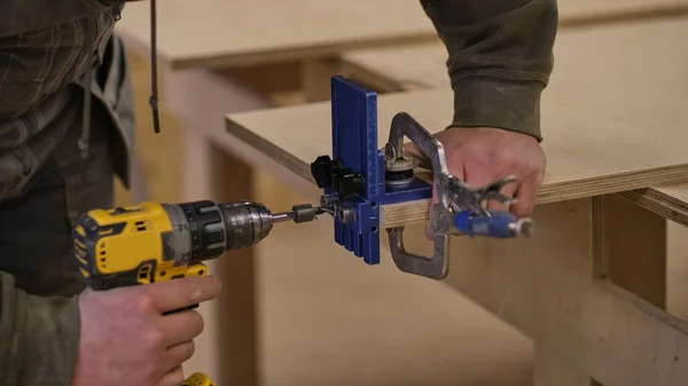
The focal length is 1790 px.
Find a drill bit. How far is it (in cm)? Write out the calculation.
Location: (298, 213)
Edge pixels: (272, 219), (323, 210)
Size in pixels = sqrt((323 - 272)^2 + (219 - 210)^2) = 52 px
Real size: about 4.8 cm
Distance from the camera = focal length * real size / size in pixels = 1790 * 4.8 / 52 = 165.2 cm
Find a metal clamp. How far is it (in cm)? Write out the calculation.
Location: (447, 205)
Edge pixels: (405, 112), (447, 272)
Size in pixels = sqrt((447 - 405)^2 + (272 - 112)^2) = 165 px
Real size: about 14.6 cm
Distance from the camera = focal length * real size / size in pixels = 1790 * 14.6 / 165 = 158.4 cm
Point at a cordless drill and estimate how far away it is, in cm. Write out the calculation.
Location: (169, 239)
Edge pixels: (75, 253), (322, 212)
Size in pixels = sqrt((322 - 75)^2 + (253 - 212)^2) = 250 px
Real size: about 21.9 cm
Distance from the camera = focal length * real size / size in pixels = 1790 * 21.9 / 250 = 156.8 cm
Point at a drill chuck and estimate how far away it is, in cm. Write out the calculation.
Location: (213, 228)
Edge pixels: (164, 242), (271, 219)
Size in pixels = sqrt((271 - 164)^2 + (242 - 219)^2) = 109 px
Real size: about 9.7 cm
Distance from the camera = focal length * real size / size in pixels = 1790 * 9.7 / 109 = 159.3 cm
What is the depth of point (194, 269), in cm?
160.8
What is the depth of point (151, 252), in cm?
155.5
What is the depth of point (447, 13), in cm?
176.0
